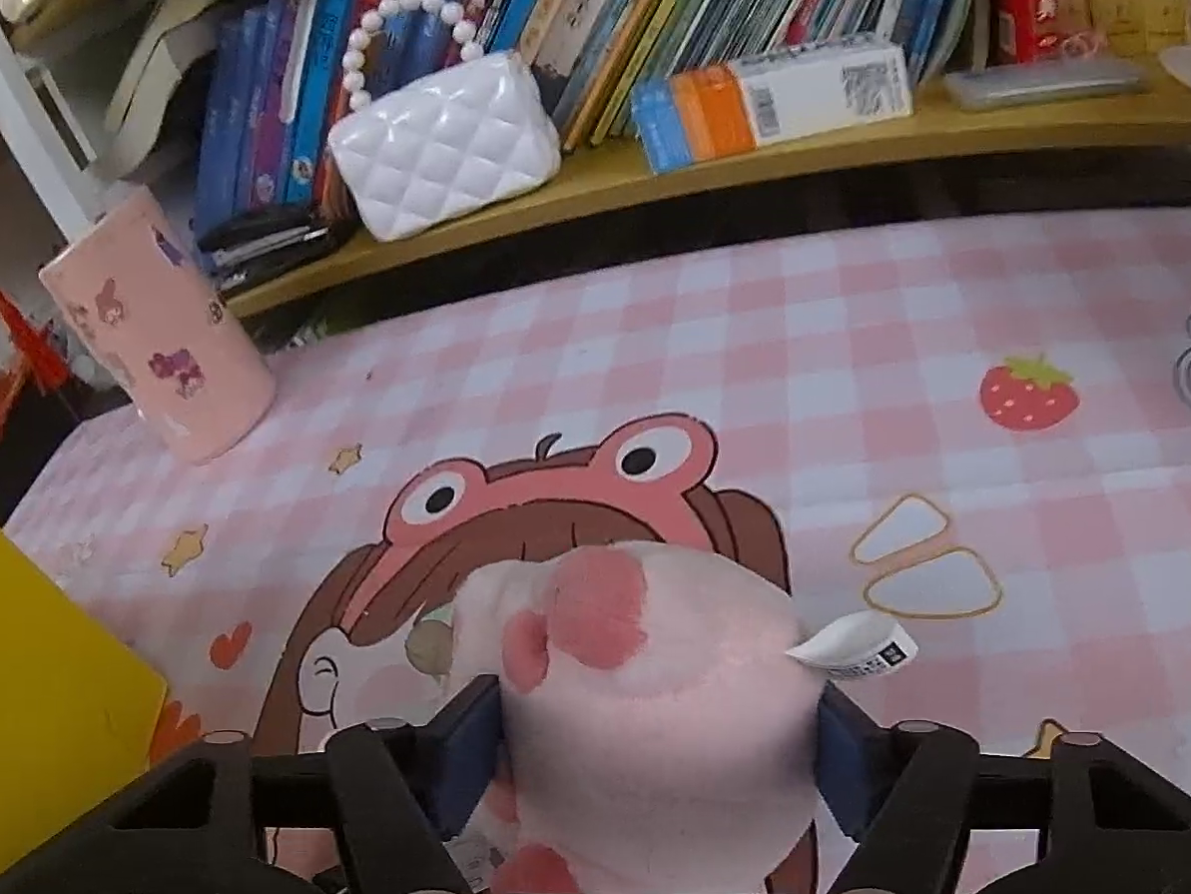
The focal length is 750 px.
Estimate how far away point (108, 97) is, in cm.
40.6
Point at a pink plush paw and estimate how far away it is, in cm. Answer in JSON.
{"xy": [666, 680], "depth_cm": 11.4}
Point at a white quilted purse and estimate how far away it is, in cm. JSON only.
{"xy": [446, 141], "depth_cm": 38.2}
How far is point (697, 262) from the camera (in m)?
0.379
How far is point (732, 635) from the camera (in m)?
0.119
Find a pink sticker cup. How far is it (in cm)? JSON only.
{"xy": [167, 341], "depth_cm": 35.9}
